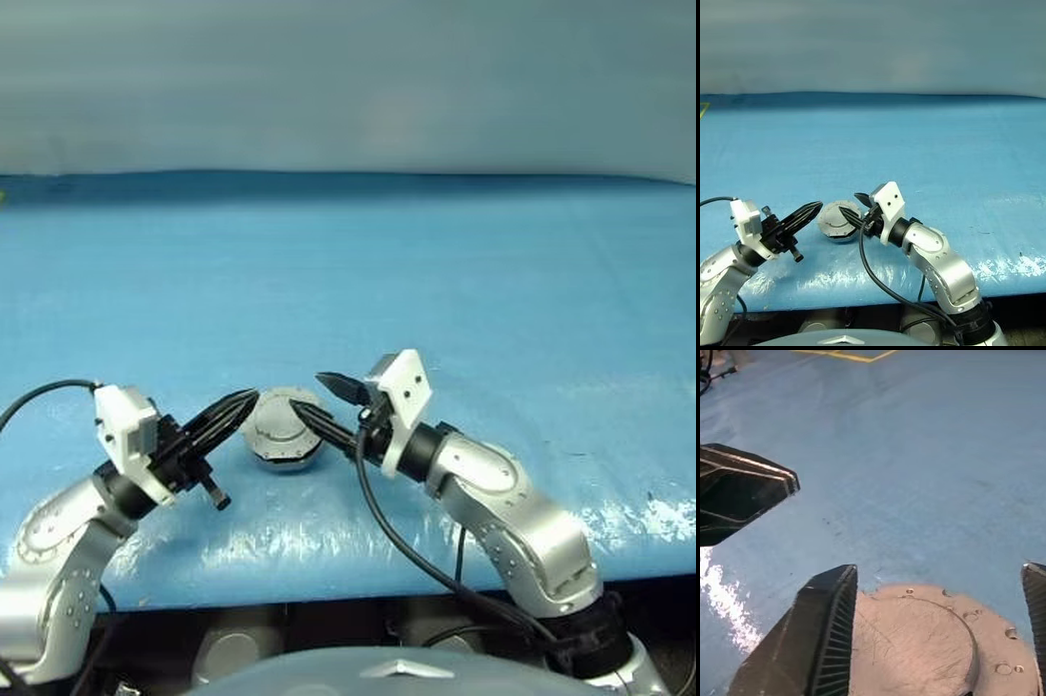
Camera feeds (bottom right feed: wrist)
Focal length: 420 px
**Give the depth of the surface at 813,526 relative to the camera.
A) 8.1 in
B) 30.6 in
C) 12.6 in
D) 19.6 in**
C)

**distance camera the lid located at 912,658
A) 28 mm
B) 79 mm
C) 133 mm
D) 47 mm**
C)

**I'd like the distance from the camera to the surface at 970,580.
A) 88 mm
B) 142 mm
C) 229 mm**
C)

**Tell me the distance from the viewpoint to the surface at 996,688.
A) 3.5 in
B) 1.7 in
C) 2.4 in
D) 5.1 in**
D)

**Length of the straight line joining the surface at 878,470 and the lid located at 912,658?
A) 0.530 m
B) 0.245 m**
B)

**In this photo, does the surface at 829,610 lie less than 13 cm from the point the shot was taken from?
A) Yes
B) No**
A)

